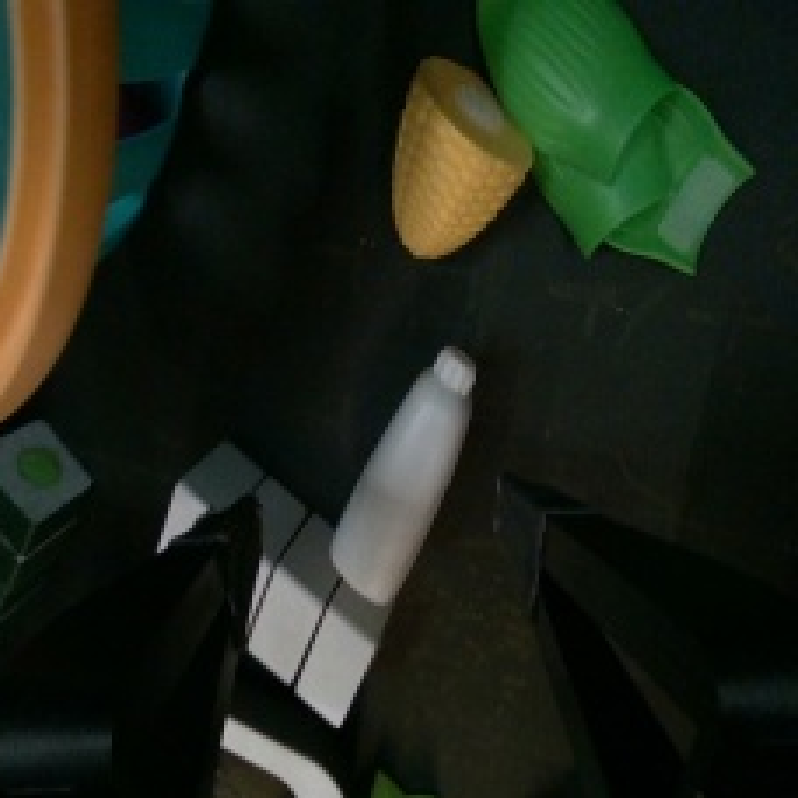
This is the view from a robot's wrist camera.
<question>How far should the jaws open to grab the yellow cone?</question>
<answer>3.8cm</answer>
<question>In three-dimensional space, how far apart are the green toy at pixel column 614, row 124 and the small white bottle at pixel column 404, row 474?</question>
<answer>9.5cm</answer>
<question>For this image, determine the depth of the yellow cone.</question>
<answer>15.0cm</answer>
